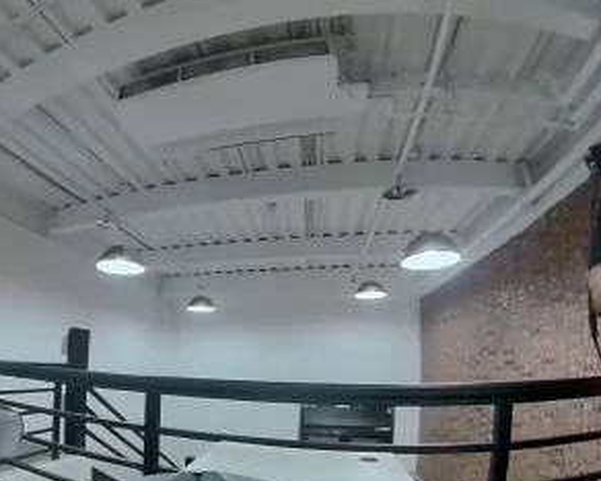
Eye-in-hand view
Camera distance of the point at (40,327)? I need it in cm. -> approximately 319.3 cm
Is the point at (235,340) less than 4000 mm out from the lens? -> no
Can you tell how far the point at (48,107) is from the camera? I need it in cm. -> approximately 209.9 cm
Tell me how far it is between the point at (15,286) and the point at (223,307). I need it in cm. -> approximately 444.8 cm
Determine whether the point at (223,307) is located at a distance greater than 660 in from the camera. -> no
